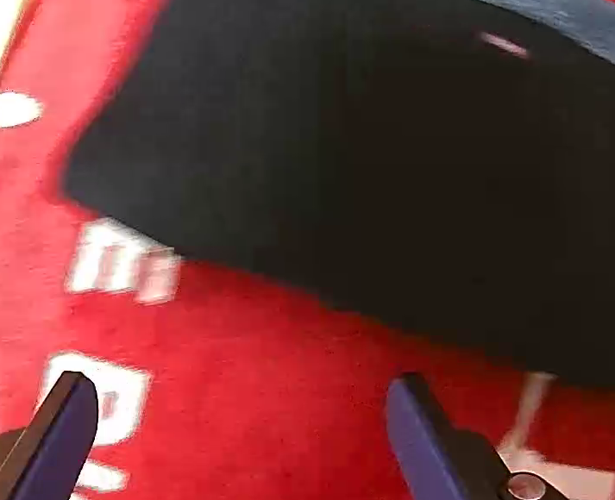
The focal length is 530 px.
Prompt: What's nearer the camera in this picture, pixel (143, 423) or pixel (550, 3)?
Response: Pixel (143, 423).

Prompt: i need the depth for the pants at pixel (496, 187)
Response: Around 8.5 inches.

Prompt: Say how far the pants at pixel (496, 187) is from pixel (143, 423).
Response: ~6.8 inches

Prompt: From pixel (429, 48), how far is pixel (227, 406)?
Response: My estimate is 6.8 inches.

Prompt: Need the farther of pixel (434, 483) and pixel (227, 406) from the camera.
Response: My answer is pixel (227, 406).

Prompt: Compute the norm of the vector from pixel (550, 3) to pixel (398, 237).
Response: Roughly 6.1 inches.

